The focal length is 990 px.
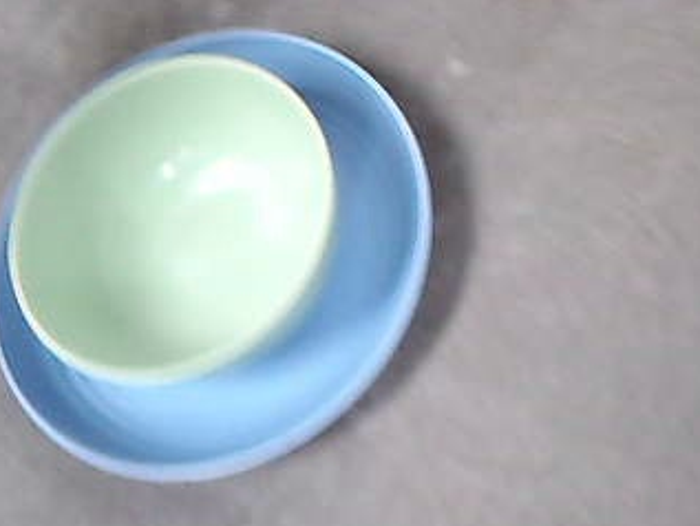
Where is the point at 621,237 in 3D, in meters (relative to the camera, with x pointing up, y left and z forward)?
(0.010, -0.106, 0.388)

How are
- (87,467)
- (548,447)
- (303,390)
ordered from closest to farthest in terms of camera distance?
(548,447) → (303,390) → (87,467)

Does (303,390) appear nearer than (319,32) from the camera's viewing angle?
Yes

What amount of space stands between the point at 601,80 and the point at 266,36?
14.5 cm

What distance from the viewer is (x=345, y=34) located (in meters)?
0.461

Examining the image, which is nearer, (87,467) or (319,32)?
(87,467)

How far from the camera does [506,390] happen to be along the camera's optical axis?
0.380 m

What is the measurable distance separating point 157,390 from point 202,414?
27mm

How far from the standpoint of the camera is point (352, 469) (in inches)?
15.26

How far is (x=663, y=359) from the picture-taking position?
1.205 ft

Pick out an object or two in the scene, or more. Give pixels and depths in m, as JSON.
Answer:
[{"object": "bowl", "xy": [168, 217], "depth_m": 0.440}]

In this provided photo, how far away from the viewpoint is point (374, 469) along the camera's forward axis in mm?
385

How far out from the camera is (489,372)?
15.13 inches

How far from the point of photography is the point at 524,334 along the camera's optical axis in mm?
386

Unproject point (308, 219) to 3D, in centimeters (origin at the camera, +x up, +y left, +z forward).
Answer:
(1.7, 1.7, 40.8)

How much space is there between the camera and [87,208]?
0.428m

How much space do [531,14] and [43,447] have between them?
0.928ft

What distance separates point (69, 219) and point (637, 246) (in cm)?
23.3
